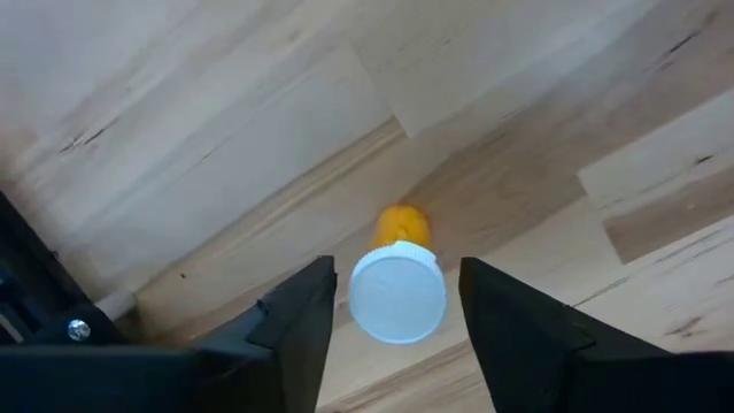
Comparing the white cap at x=395, y=292 and point x=319, y=52, the more distant object is point x=319, y=52.
The direct distance between point x=272, y=299 and the white cap at x=395, y=292 works out to 3.2 cm.
Seen from the camera, point x=56, y=56 lies at a depth of 15.0 cm.
Looking through the camera, point x=329, y=170 is about 14.9 cm away.
Point x=607, y=211 sits 14.1 cm from the camera.
